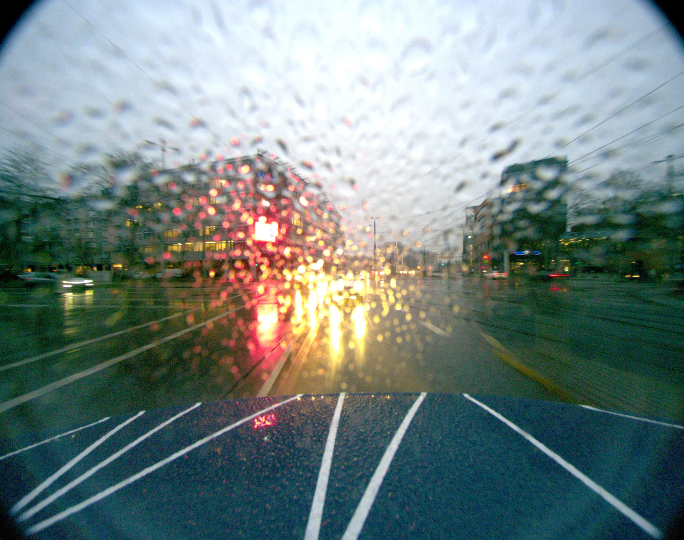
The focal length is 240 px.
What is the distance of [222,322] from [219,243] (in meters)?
47.4

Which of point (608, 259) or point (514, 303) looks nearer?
point (514, 303)

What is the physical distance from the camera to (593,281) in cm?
2689

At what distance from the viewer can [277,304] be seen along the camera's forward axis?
1193 centimetres

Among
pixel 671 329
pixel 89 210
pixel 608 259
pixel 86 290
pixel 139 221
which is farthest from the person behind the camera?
pixel 608 259

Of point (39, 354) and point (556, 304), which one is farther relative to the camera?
point (556, 304)

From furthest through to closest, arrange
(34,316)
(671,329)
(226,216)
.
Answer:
(226,216)
(34,316)
(671,329)

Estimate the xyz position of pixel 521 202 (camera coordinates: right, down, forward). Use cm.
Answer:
(3567, -1416, 4816)

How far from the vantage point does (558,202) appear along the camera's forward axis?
45.5 meters

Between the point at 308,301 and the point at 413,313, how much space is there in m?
13.7

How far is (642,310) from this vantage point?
29.8 ft

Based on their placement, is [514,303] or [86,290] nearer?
[514,303]

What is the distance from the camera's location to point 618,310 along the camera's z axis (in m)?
9.11

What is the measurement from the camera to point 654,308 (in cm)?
943

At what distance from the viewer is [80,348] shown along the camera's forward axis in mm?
5667

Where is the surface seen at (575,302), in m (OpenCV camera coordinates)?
(11.02, 1.41, 11.41)

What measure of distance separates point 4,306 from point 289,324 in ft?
50.9

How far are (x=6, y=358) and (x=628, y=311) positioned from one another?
1804cm

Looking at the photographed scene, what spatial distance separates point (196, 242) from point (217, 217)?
8.05 m

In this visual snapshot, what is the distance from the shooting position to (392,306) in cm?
1052

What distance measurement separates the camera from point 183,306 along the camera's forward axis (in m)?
11.5

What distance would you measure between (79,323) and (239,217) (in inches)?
1696

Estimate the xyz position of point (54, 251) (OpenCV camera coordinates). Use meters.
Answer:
(-66.73, -4.99, 55.56)
